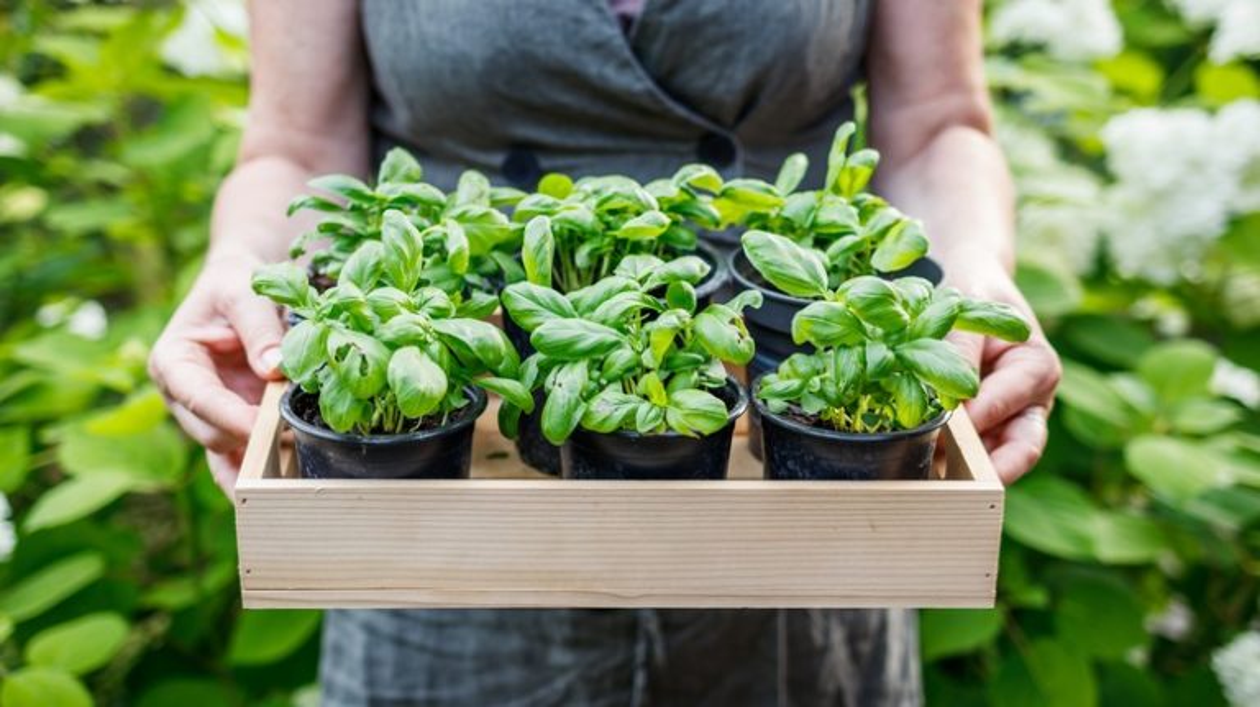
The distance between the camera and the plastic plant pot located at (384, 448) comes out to 38 inches.
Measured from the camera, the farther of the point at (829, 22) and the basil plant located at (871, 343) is the point at (829, 22).
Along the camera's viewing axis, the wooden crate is 38 inches out.
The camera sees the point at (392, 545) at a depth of 38 inches.
